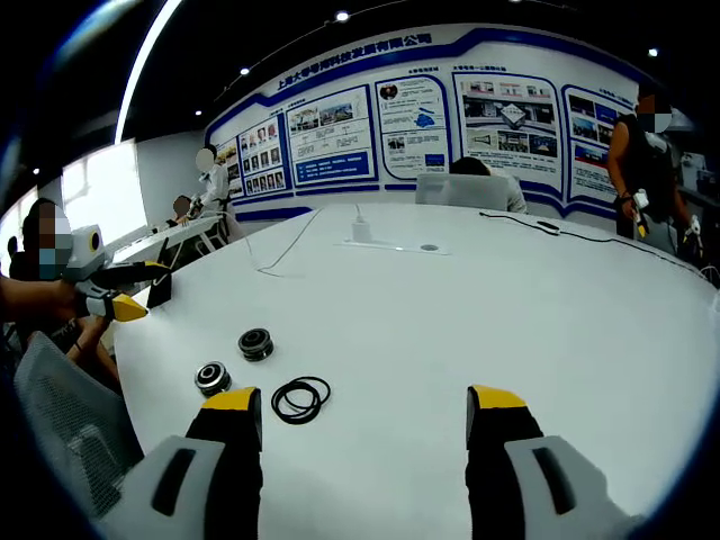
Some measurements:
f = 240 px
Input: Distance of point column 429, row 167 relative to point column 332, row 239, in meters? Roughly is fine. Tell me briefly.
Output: Around 1.7m.
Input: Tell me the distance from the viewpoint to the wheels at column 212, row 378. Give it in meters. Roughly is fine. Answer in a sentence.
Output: It's 0.2m away.
